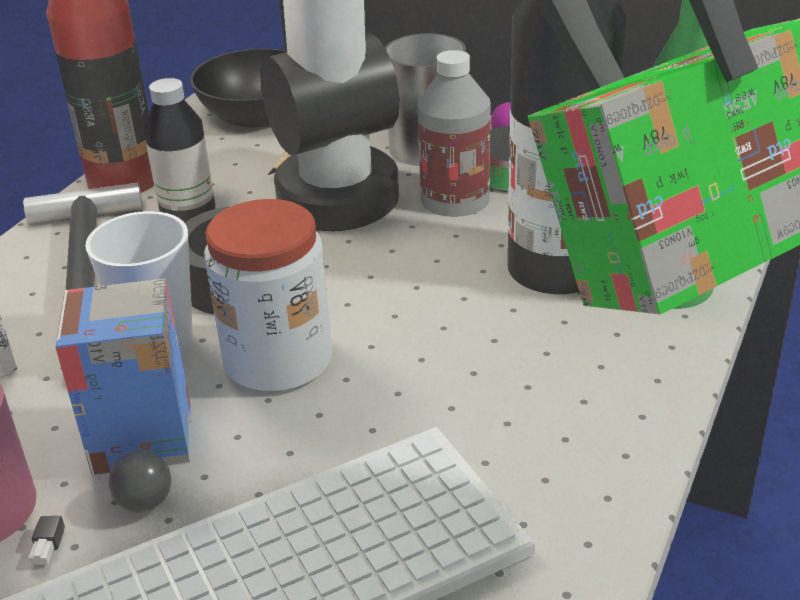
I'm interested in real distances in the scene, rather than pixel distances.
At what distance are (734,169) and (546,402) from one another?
13.33 inches

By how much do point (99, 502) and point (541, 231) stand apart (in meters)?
0.413

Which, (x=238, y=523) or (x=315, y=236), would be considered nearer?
(x=238, y=523)

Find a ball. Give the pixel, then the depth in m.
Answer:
[139, 481], 0.752 m

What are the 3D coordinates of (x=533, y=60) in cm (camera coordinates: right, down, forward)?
(10.2, -18.3, 85.2)

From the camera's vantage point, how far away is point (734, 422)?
5.072ft

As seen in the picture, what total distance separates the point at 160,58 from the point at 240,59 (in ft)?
6.190

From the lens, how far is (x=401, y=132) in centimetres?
114.8

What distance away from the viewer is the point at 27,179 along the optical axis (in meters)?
2.554

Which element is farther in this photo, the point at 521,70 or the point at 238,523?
the point at 521,70

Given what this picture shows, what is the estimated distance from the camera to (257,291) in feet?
2.668

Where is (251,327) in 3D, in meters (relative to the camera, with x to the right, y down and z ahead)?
(-0.111, 0.021, 0.834)

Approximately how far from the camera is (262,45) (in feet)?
10.255

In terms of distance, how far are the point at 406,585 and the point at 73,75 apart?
61.9cm

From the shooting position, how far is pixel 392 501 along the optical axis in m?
0.757

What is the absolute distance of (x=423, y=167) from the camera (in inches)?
41.97

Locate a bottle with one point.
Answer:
[177,153]

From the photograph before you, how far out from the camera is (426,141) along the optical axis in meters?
1.044

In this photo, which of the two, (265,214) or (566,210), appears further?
(265,214)
